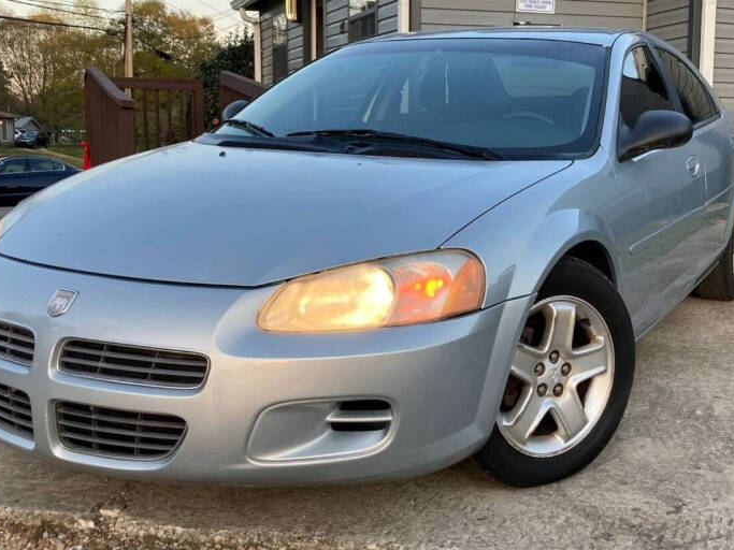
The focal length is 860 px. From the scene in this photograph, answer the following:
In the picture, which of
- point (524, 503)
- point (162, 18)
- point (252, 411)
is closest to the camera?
point (252, 411)

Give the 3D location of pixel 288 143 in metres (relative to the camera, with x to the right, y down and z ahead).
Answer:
(-0.28, -0.48, 3.12)

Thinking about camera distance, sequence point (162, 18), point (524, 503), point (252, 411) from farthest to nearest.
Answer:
point (162, 18)
point (524, 503)
point (252, 411)

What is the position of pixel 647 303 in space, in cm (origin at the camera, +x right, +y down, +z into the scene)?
(105, 11, 327)

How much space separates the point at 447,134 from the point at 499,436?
1.16m

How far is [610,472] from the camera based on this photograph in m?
2.76

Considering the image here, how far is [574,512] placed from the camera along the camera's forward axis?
2.47 meters

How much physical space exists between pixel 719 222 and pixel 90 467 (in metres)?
3.25

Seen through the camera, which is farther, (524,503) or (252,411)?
(524,503)

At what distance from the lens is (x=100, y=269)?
7.28 ft

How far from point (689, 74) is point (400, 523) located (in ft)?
10.4

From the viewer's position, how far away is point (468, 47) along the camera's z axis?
3606 mm

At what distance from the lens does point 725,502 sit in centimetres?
258

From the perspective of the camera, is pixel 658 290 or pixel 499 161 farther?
pixel 658 290

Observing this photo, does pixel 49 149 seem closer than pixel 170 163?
No

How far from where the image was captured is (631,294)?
308cm

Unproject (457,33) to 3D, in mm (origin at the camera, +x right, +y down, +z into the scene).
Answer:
(397, -1062, 3816)

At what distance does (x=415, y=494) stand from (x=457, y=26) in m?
8.24

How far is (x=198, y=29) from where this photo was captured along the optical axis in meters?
64.1

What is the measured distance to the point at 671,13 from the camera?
33.4 feet

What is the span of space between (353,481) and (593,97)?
178 cm

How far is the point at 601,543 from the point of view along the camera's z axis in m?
2.31

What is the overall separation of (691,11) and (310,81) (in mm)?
7395
